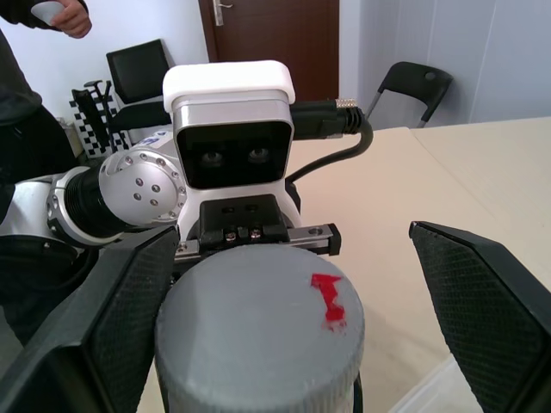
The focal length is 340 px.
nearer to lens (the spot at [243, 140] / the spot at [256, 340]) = spot at [256, 340]
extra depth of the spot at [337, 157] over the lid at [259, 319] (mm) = 132
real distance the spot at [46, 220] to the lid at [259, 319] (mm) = 252
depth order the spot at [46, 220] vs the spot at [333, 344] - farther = spot at [46, 220]
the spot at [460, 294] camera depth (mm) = 78
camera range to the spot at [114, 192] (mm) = 232
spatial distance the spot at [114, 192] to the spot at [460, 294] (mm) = 217
